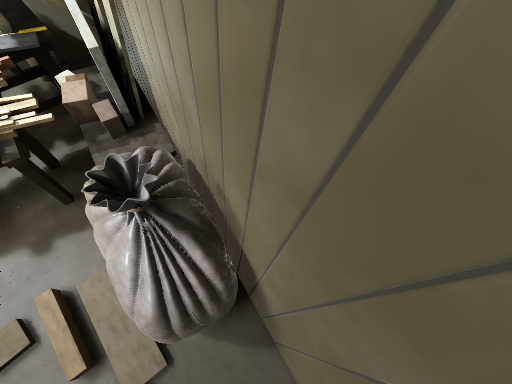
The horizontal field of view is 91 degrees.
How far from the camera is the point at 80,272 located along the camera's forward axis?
1.032 m

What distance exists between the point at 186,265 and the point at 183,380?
59.8 centimetres

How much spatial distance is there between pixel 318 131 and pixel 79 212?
4.200 feet

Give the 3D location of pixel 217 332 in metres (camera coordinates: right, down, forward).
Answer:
(-0.148, 0.541, 0.979)

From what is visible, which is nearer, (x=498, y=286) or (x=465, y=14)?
(x=465, y=14)

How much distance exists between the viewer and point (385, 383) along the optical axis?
286mm

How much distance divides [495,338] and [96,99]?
1.279m

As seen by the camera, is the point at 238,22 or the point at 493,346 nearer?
the point at 493,346

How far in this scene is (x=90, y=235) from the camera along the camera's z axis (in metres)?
1.104

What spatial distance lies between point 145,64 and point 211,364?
3.456ft

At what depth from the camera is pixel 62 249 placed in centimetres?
106.6

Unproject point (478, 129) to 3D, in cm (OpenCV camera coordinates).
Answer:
(9.0, -2.5, 10.3)

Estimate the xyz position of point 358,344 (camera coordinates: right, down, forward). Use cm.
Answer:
(12.1, 18.0, 29.9)

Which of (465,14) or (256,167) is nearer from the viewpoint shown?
(465,14)

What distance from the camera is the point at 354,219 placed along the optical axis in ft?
0.661

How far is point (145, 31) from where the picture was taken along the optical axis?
0.581m

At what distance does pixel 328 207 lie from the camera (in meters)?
0.227

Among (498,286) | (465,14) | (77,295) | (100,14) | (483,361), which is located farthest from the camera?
(77,295)

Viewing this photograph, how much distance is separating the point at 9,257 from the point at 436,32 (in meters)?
1.460

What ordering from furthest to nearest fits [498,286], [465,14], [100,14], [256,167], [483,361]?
[100,14] > [256,167] > [483,361] > [498,286] > [465,14]

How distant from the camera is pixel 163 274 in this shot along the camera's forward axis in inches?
22.42

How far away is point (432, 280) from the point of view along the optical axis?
16.1 centimetres

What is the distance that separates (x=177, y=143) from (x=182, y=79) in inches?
19.10
